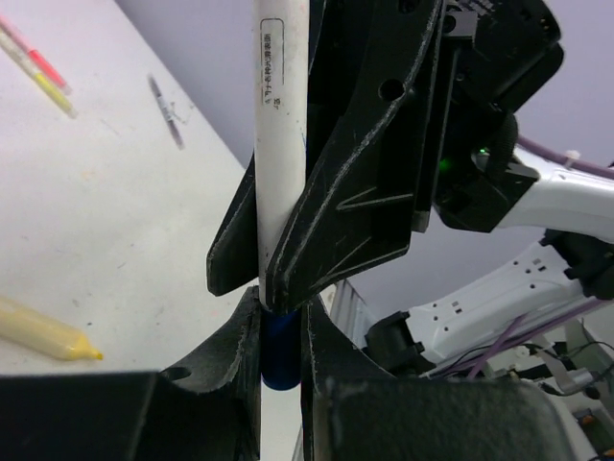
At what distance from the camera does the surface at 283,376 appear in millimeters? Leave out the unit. 121
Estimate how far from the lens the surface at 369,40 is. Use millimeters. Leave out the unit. 126
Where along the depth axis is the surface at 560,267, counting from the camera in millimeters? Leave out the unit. 397
